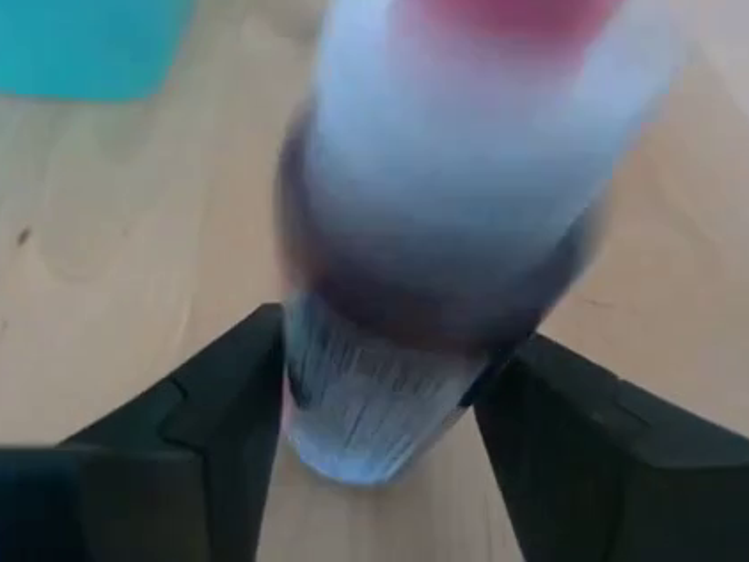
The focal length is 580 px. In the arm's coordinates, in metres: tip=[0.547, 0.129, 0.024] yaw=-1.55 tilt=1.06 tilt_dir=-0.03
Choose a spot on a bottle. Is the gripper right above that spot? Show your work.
Bottle: pixel (499, 64)
Spot straight below the gripper: (362, 396)
Gap right in the picture: about -0.002 m
Gap up in the picture: about -0.018 m (as if seen from straight overhead; perspective puts the point's pixel above the landing spot)
Picture right, in the arm's axes = (cos(yaw), sin(yaw)) = (cos(-1.55), sin(-1.55)) = (0.021, -1.000)
Picture up, in the arm's axes = (-sin(yaw), cos(yaw)) = (1.000, 0.021)
Move = gap right * picture right + gap up * picture up = -0.002 * (0.021, -1.000) + (-0.018) * (1.000, 0.021) = (-0.018, 0.002) m
Goal = tip + move = (0.547, 0.129) + (-0.018, 0.002) = (0.529, 0.131) m
Length of the move = sqrt((-0.018)^2 + 0.002^2) = 0.018 m
Lined up (within 0.02 m)? 0.018 < 0.02, so yes
